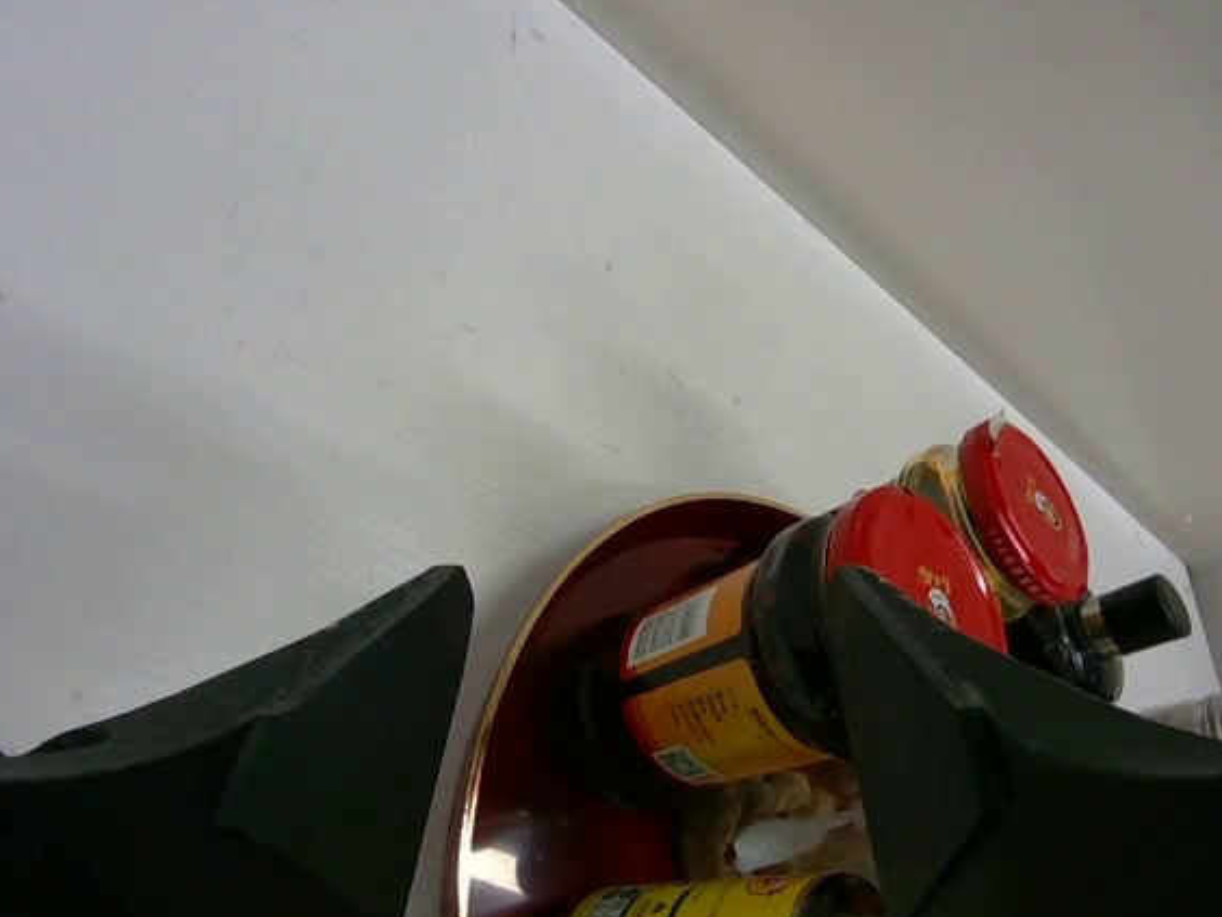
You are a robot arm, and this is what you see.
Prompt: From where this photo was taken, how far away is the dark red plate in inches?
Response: 10.0 in

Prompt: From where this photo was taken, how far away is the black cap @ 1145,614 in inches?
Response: 12.0 in

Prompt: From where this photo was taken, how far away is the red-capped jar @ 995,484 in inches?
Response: 10.3 in

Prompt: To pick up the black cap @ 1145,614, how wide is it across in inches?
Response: 0.9 in

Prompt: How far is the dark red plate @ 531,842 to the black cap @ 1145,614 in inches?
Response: 9.0 in

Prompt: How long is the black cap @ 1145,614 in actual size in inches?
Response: 1.4 in

